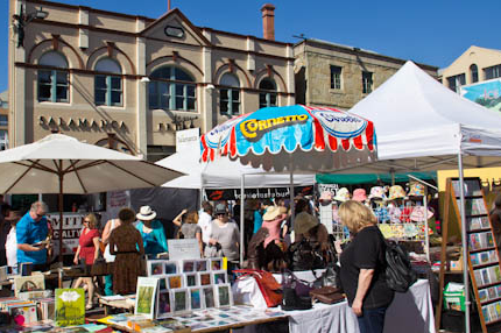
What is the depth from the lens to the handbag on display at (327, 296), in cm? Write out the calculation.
Edges: (310, 295), (344, 295)
Real size parallel to the image plane ≈ 32.6 cm
Size in the image = 344 - 310 = 34 px
Focal length ≈ 490 px
Distance from the camera = focal length * real size / size in the image = 490 * 32.6 / 34 = 469.8 cm
